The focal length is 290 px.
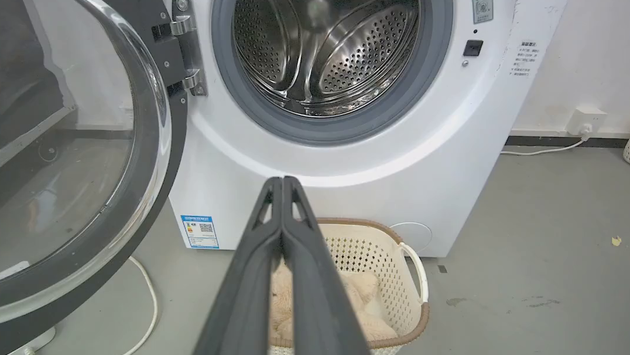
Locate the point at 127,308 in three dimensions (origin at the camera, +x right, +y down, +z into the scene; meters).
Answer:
(-0.394, 0.277, 0.571)

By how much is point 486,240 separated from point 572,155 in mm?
650

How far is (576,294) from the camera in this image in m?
0.66

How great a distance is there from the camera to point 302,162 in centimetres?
53.0

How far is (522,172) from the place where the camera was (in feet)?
3.32

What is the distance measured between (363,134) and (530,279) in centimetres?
54.3

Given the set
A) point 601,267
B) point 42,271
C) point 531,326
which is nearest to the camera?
point 42,271

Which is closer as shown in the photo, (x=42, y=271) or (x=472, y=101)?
(x=42, y=271)

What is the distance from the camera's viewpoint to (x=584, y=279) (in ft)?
2.26

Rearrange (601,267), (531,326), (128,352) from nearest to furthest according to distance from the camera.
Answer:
1. (128,352)
2. (531,326)
3. (601,267)

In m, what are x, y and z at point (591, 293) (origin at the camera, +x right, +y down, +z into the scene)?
(0.612, 0.257, 0.660)

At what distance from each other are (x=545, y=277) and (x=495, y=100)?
19.65 inches

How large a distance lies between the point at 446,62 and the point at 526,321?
0.55 metres

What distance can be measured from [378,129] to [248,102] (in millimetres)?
221

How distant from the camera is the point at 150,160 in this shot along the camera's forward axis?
316 millimetres

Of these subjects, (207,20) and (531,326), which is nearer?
(207,20)

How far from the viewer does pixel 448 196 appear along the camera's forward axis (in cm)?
56.3

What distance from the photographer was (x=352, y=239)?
610mm

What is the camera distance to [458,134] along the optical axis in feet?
1.57

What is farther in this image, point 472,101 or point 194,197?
point 194,197

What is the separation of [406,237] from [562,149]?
91.5 centimetres

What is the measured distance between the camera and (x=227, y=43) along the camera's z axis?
0.40 m

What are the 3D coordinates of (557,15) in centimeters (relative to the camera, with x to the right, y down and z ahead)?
(31.3, -20.9, 37.2)
